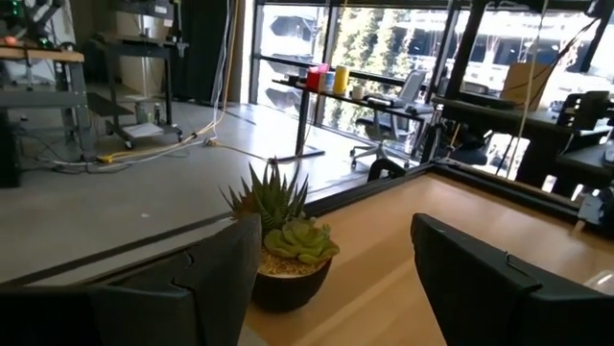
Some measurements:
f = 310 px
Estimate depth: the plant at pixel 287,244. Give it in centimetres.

31 centimetres

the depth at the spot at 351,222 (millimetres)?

528 millimetres

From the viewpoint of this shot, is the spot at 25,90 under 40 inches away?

No

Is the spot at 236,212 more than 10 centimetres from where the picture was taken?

Yes

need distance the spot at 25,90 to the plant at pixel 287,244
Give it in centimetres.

283 centimetres

